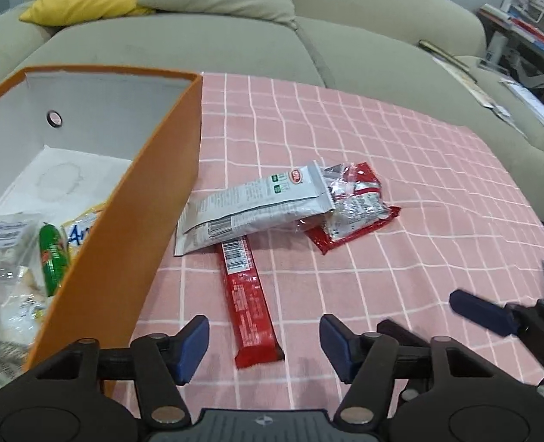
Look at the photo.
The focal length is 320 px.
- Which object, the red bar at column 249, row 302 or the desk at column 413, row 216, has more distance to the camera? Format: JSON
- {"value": "desk"}
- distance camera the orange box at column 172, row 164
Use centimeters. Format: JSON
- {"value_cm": 23.6}
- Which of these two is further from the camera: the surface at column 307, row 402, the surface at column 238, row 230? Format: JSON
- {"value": "surface at column 238, row 230"}
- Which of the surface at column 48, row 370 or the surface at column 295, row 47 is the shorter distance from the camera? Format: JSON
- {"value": "surface at column 48, row 370"}
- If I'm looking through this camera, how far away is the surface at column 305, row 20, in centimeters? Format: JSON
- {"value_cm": 91.1}
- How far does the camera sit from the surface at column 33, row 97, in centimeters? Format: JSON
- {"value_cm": 27.0}
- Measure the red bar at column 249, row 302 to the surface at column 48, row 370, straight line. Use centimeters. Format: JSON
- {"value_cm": 18.3}
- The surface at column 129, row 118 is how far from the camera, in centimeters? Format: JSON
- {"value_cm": 29.2}
